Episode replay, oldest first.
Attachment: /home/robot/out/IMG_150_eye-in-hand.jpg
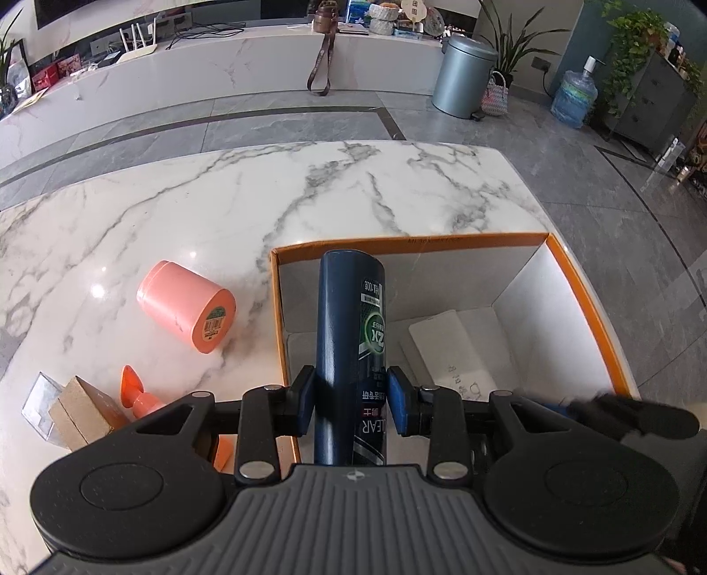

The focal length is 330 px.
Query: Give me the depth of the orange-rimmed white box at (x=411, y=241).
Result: About 8.2 inches from the camera.
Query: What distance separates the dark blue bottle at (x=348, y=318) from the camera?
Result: The dark blue bottle at (x=348, y=318) sits about 5.4 inches away.
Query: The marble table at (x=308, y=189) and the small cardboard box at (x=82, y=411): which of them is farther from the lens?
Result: the marble table
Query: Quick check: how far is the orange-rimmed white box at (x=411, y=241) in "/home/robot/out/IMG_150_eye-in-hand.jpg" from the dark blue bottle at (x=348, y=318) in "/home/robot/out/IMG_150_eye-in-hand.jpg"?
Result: They're about 3.6 inches apart.
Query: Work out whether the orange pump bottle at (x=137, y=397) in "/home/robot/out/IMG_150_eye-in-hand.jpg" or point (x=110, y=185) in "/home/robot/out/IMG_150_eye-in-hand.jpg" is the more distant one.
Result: That would be point (x=110, y=185) in "/home/robot/out/IMG_150_eye-in-hand.jpg".
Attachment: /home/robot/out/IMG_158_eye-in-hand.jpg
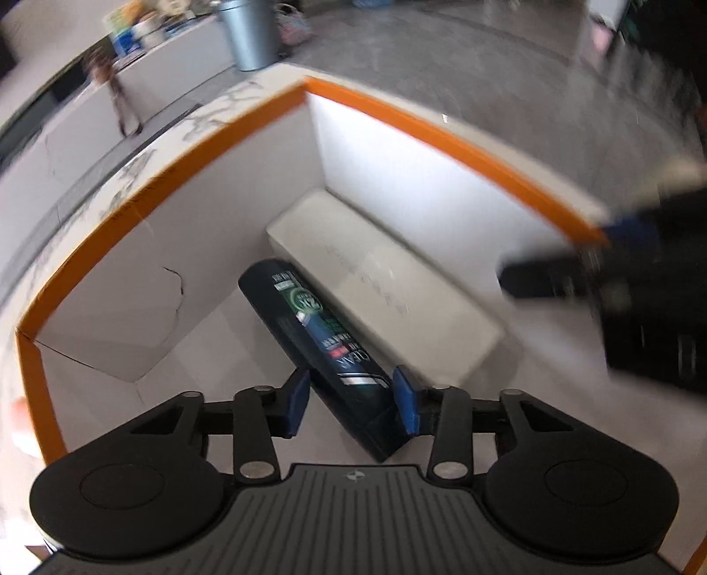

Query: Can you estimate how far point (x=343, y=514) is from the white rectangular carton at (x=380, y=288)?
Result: Somewhere around 6.2 inches.
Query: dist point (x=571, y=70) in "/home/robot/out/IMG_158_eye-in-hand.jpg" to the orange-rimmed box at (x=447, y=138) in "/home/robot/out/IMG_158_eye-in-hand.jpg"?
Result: Close to 74.3 inches.
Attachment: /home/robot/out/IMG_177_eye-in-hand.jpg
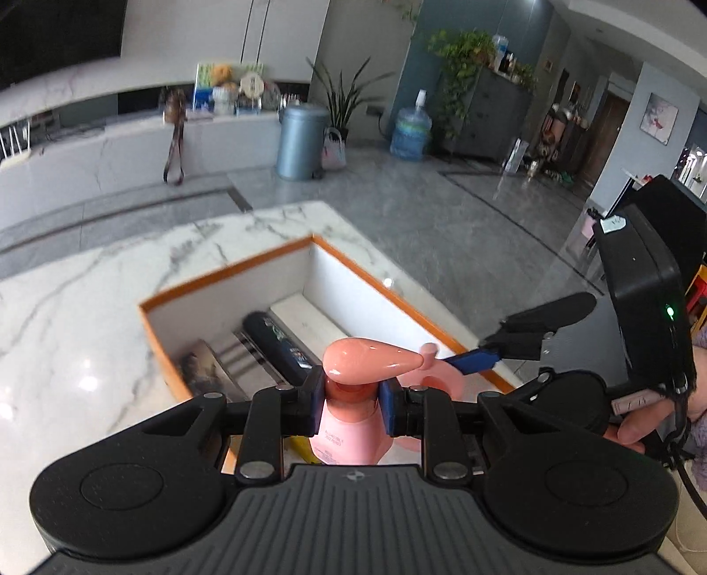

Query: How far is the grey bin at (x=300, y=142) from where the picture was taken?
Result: Close to 62.2 inches.
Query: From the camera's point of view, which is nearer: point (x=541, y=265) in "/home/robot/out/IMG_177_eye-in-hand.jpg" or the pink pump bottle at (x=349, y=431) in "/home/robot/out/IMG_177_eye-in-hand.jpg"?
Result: Looks like the pink pump bottle at (x=349, y=431) in "/home/robot/out/IMG_177_eye-in-hand.jpg".
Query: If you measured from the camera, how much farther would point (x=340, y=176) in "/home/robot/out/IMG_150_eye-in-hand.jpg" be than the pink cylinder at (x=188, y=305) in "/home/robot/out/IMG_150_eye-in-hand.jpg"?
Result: 7.0 inches.
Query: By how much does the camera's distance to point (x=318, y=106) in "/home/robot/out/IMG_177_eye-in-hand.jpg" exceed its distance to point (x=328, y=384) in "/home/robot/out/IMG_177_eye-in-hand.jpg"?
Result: 56.3 inches, approximately.
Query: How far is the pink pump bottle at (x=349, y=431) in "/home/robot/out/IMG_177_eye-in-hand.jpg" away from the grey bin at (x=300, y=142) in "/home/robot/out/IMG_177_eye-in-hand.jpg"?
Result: Somewhere around 66.9 inches.
